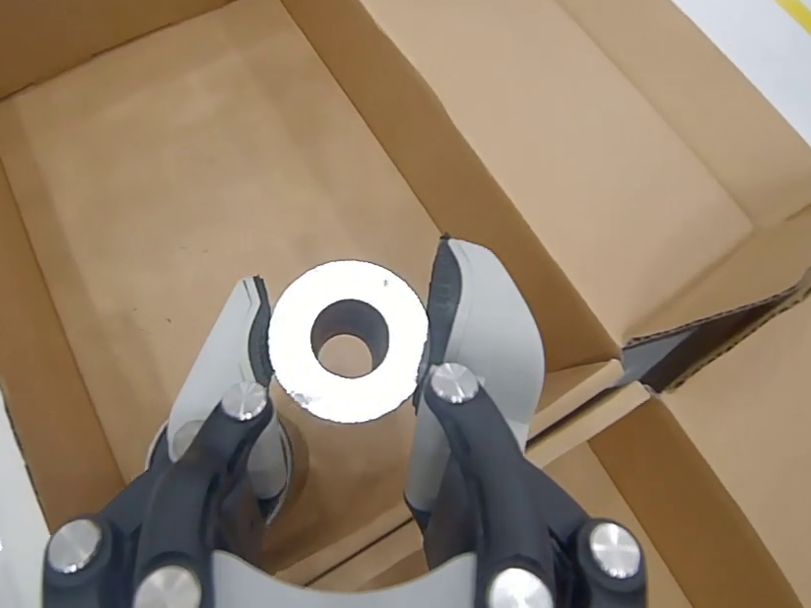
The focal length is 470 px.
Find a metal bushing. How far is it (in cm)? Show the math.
Position in the image: (383, 378)
Endpoints: (328, 421), (363, 261)
Size in pixels = sqrt((363 - 328)^2 + (421 - 261)^2) = 164 px
Physical size ≈ 4.0 cm
Distance from the camera = focal length * physical size / size in pixels = 470 * 4.0 / 164 = 11.5 cm
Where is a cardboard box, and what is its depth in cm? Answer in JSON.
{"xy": [97, 4], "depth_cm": 26.8}
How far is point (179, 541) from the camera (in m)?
0.065
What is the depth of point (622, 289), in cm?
18.9
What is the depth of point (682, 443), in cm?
16.9
